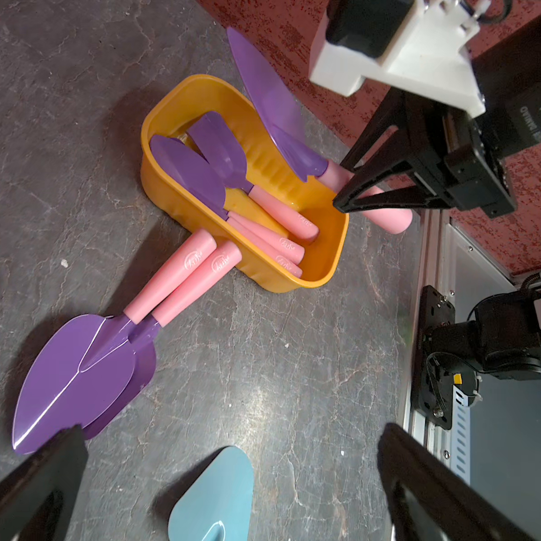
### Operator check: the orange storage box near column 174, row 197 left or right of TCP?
Left.

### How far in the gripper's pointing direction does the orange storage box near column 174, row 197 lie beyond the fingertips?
The orange storage box near column 174, row 197 is 22.8 centimetres ahead.

